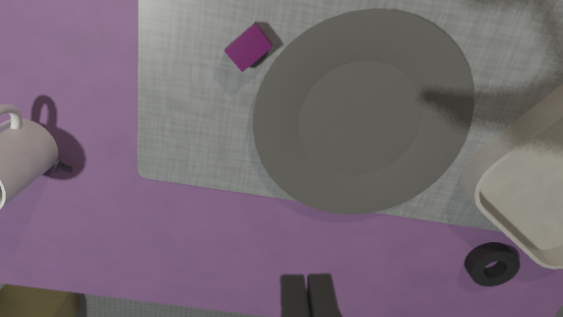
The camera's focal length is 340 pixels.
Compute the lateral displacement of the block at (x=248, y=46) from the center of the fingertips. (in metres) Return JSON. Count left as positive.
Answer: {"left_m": 0.031}
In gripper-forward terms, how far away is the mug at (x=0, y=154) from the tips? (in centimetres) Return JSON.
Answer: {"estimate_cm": 22.9}
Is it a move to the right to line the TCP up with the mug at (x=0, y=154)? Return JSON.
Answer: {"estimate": false}
